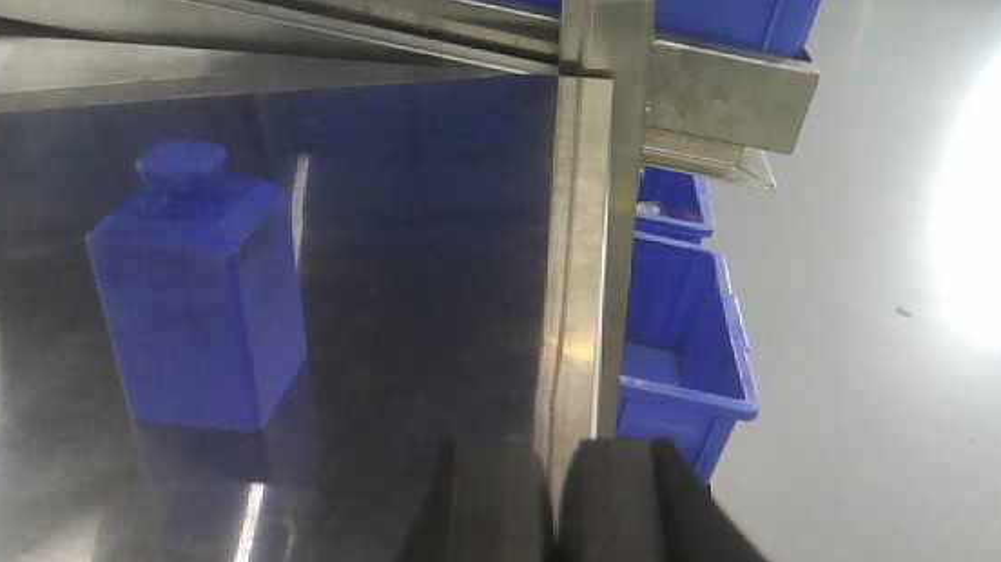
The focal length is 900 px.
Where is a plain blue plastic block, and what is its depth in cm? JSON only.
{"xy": [193, 265], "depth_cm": 27.2}
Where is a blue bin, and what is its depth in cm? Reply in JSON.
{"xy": [697, 325], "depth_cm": 130.1}
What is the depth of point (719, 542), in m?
0.090
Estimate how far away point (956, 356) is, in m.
1.762
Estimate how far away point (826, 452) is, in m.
1.524
